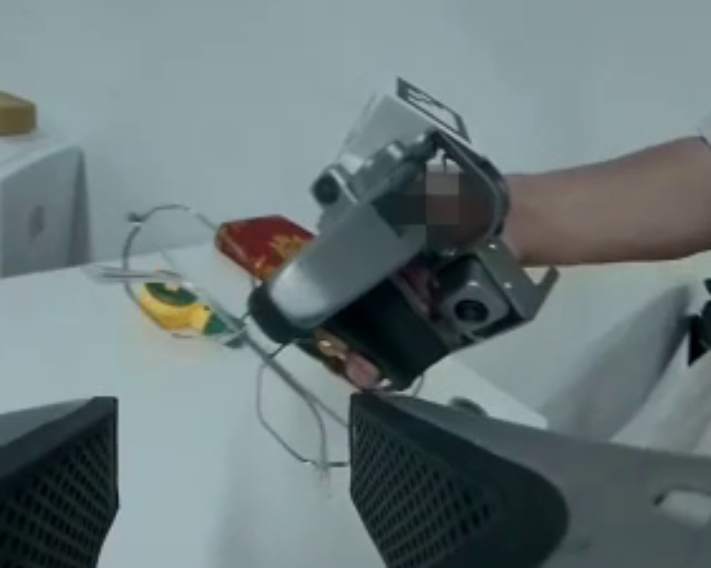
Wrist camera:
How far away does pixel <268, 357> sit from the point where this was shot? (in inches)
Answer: 19.0 inches.
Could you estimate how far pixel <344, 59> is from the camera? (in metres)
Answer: 0.684 metres from the camera.
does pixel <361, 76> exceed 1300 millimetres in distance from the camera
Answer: No
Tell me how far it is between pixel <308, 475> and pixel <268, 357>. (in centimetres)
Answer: approx 16.5 centimetres
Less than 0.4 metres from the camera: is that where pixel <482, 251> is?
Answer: Yes
